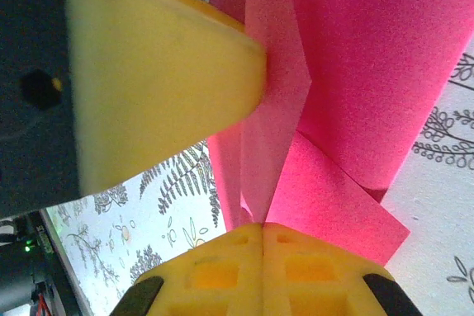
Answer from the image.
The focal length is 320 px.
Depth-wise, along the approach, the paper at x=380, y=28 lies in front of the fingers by 0.5 inches.
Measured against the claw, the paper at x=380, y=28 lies right.
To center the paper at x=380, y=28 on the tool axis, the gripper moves 1.2 inches to the right and 2.3 inches up.
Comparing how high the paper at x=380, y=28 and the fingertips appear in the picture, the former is higher.
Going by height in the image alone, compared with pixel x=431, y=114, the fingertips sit lower.
